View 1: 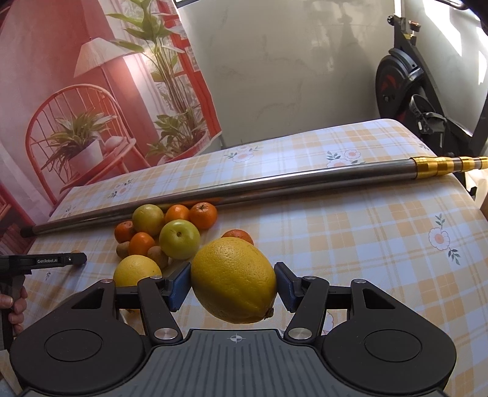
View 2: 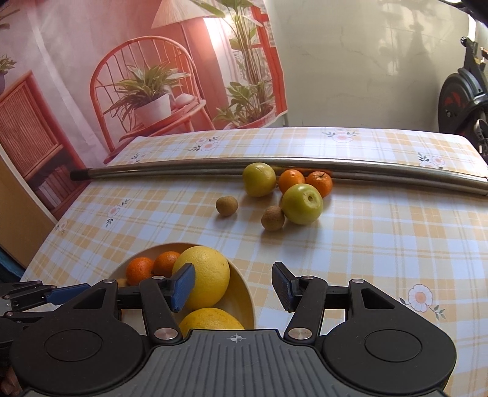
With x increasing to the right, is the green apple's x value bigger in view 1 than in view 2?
No
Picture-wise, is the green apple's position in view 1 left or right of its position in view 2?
Left
